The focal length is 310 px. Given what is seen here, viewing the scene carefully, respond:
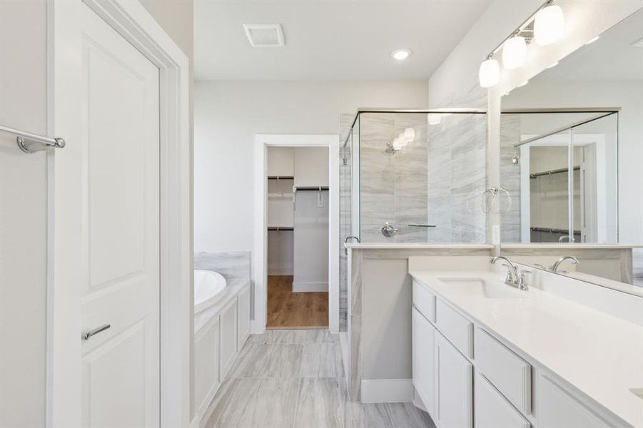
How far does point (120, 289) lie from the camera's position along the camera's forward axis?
1248 millimetres

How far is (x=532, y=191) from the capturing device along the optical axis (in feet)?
5.68

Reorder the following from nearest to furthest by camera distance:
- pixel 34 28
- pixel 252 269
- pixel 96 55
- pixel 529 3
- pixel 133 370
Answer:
pixel 34 28, pixel 96 55, pixel 133 370, pixel 529 3, pixel 252 269

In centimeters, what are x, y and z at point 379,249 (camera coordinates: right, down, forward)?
(38, 23, 204)

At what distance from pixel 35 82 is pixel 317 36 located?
2.14 m

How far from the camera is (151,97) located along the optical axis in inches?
57.7

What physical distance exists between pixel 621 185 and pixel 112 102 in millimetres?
1974

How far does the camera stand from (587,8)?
136 centimetres

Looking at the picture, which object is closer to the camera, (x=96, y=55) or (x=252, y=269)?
(x=96, y=55)

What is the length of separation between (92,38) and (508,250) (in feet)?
7.51

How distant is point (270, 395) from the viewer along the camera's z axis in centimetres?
217

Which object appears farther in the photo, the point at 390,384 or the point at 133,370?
the point at 390,384

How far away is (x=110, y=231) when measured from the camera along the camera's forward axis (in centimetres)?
120

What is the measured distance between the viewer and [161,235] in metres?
1.52

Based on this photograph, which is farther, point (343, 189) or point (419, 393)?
point (343, 189)

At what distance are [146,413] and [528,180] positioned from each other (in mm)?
2286

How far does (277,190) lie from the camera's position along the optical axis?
18.9 feet

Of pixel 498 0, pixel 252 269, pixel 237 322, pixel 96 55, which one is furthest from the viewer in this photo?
pixel 252 269

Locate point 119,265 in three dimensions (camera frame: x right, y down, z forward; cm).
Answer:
(-81, 21, 125)

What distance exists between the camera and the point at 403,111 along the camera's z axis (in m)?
2.38

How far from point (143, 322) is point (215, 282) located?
1.61m

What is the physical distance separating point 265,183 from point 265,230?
0.51m

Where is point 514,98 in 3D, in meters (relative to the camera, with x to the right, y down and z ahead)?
(1.14, -0.68, 1.83)
